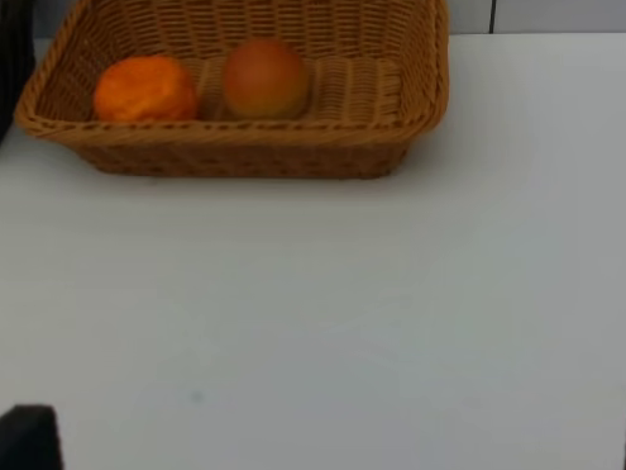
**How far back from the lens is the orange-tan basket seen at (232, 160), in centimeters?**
Around 53.7 cm.

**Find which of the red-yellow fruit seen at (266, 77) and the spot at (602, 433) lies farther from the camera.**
The red-yellow fruit seen at (266, 77).

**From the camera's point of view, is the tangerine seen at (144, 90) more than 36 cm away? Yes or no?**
Yes.

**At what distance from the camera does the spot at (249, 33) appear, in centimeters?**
Around 63.6 cm.

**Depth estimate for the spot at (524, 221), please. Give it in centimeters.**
Around 51.0 cm.

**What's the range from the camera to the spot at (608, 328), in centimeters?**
Around 44.3 cm.

